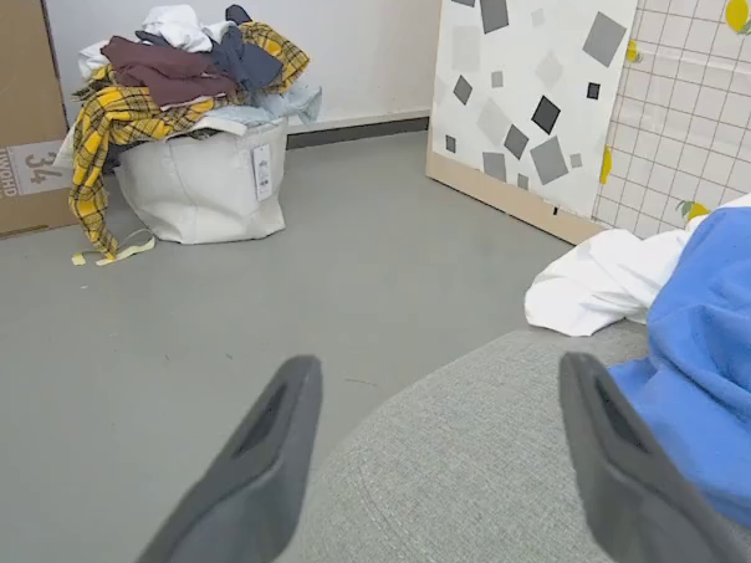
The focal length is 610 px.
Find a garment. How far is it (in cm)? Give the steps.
Position in the image: (177, 75)
Edge pixels: (109, 63), (232, 93)
Apparent span = √((232 − 109)² + (93 − 63)²) = 127 px
Real span ≈ 22.1 cm
Distance = focal length × real span ÷ apparent span = 610 × 22.1 ÷ 127 = 106.1 cm
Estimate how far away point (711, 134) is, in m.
1.087
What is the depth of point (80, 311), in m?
1.111
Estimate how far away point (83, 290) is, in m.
1.172
